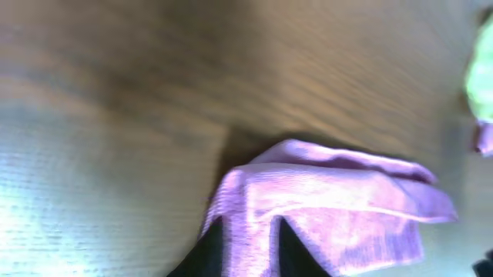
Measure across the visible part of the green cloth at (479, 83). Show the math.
Physical span ≈ 14.0 cm
Edges: (479, 30), (479, 118)
Apparent span = 118 - 30 = 88 px
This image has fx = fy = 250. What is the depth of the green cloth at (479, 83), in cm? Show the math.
Depth = focal length · physical span / apparent span = 250 · 14.0 / 88 = 39.8 cm
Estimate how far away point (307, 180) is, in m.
0.197
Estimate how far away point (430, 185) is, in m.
0.355
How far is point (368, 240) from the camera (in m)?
0.279
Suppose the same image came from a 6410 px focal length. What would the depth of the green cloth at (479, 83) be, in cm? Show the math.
Depth = focal length · physical span / apparent span = 6410 · 14.0 / 88 = 1019.8 cm
